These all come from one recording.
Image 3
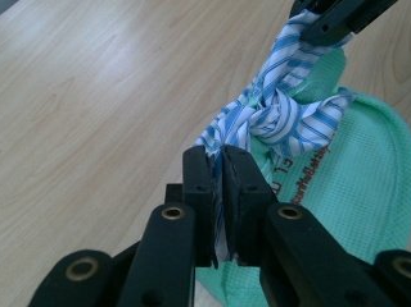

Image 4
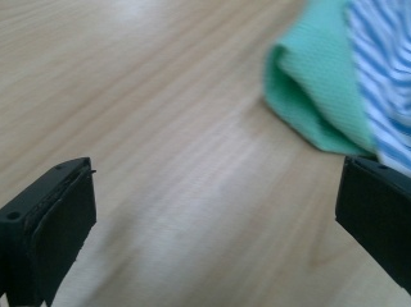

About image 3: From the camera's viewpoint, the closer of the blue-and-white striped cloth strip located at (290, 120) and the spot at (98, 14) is the blue-and-white striped cloth strip located at (290, 120).
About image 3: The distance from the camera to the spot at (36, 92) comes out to two hundred seventy-five millimetres.
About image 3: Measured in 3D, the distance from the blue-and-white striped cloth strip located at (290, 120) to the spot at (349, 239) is ninety-seven millimetres.
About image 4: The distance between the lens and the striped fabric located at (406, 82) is one hundred seventy millimetres.
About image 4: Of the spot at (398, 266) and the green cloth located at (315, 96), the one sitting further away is the green cloth located at (315, 96).
